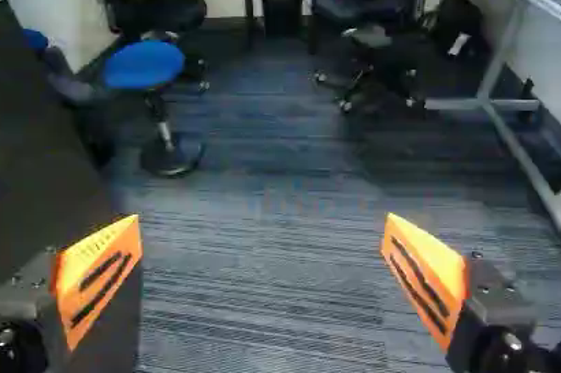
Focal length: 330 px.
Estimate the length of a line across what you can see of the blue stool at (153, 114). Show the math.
Physical size ≈ 61.0 cm
Opposite edges: (138, 42), (166, 177)
Size in pixels = √((166 - 138)² + (177 - 42)²) = 138 px
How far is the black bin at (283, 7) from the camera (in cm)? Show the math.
Physical size ≈ 31.7 cm
Opposite edges: (263, 7), (301, 7)
Size in pixels = 301 - 263 = 38 px
Depth = focal length · physical size / size in pixels = 330 · 31.7 / 38 = 275.3 cm
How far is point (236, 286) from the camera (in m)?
1.142
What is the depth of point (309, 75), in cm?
224.8
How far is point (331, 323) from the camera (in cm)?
102.6
